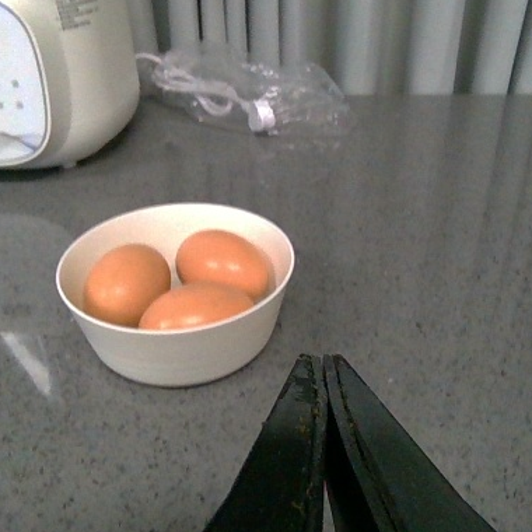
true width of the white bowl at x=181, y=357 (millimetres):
104
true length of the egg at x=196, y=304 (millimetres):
48
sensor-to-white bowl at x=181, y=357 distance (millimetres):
243
